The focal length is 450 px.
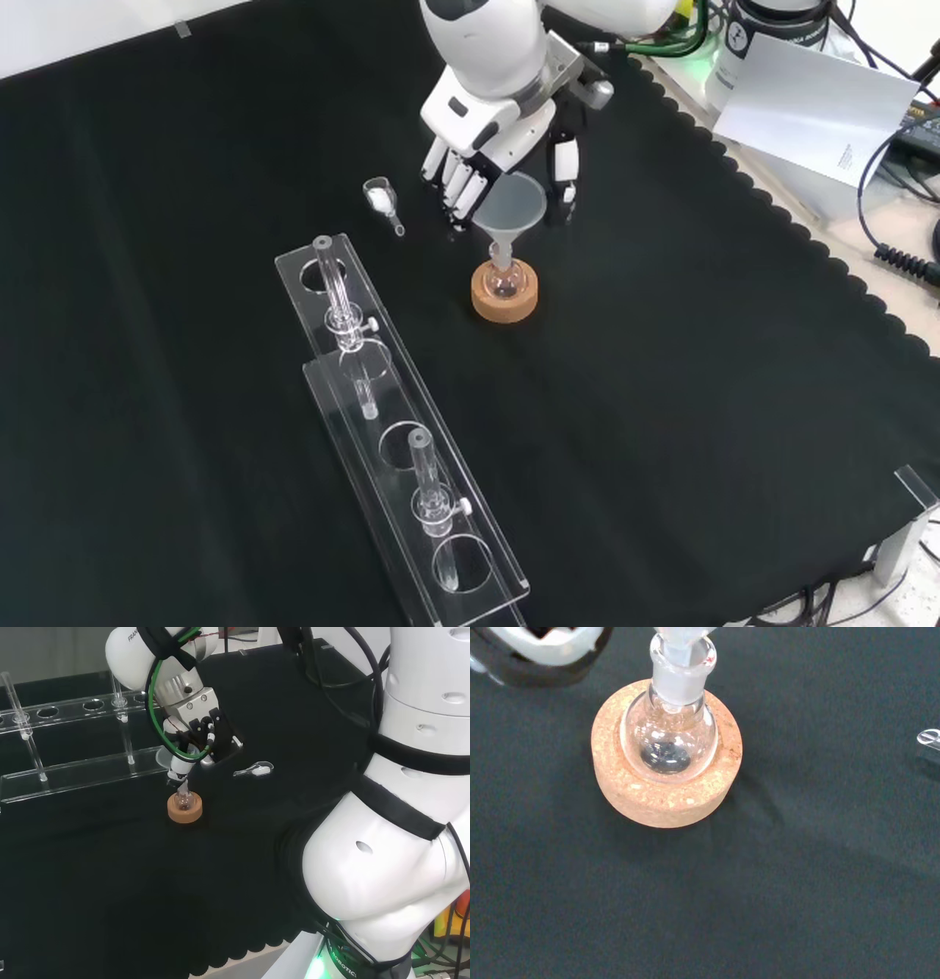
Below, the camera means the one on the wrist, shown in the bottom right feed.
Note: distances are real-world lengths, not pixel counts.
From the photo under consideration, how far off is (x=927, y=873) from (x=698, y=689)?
6.84 inches

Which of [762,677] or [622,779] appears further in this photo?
[762,677]

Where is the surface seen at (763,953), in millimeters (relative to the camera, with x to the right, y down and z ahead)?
(28, 76, 228)

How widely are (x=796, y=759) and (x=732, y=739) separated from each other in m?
0.056

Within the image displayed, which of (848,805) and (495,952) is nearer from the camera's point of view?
(495,952)

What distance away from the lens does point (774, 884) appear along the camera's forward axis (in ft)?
0.799

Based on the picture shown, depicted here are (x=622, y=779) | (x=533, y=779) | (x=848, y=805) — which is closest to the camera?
(x=622, y=779)

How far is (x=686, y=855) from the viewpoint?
0.791ft

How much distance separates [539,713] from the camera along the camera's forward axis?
258 mm

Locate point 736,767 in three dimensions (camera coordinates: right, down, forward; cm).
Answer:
(1.5, -1.9, 23.5)

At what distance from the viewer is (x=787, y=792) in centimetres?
26.7

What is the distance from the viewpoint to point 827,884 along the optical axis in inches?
9.81

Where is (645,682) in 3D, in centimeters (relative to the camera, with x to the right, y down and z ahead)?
(-3.3, -6.6, 24.4)

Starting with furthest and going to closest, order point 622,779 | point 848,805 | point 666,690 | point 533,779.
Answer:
point 848,805 > point 533,779 > point 622,779 > point 666,690

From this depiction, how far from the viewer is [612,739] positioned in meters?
0.227

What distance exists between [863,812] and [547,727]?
0.191 m

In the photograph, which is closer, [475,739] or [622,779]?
[622,779]

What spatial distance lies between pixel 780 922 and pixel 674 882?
6.0 cm

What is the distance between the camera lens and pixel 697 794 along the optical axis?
0.741 feet

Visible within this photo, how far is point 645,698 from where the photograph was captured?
0.208m

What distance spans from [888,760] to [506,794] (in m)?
0.229

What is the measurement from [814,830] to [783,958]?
75 millimetres

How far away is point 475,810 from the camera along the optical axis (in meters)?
0.231
